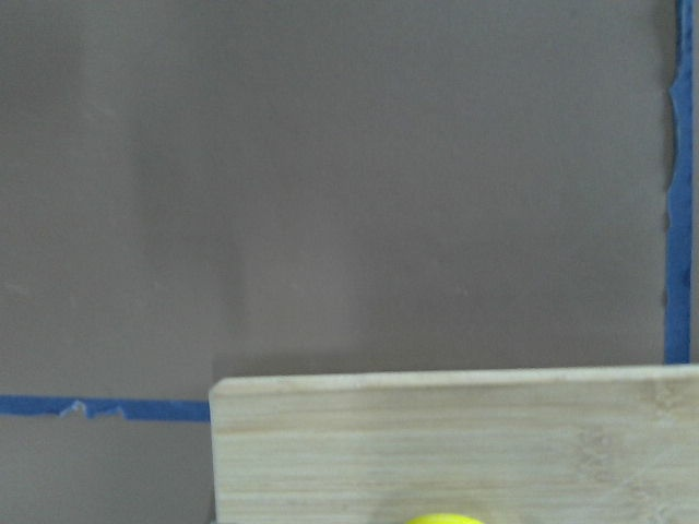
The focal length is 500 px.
Depth difference? the surface at x=97, y=441 vs. the surface at x=636, y=134.
A: 2 cm
B: 1 cm
C: 3 cm
=> C
Estimate the true distance between the surface at x=297, y=287 and the surface at x=268, y=377.
A: 4 cm
B: 1 cm
C: 9 cm
D: 2 cm
=> A
what depth is the surface at x=268, y=377 at
A: 23 cm
B: 59 cm
C: 37 cm
D: 15 cm
=> A
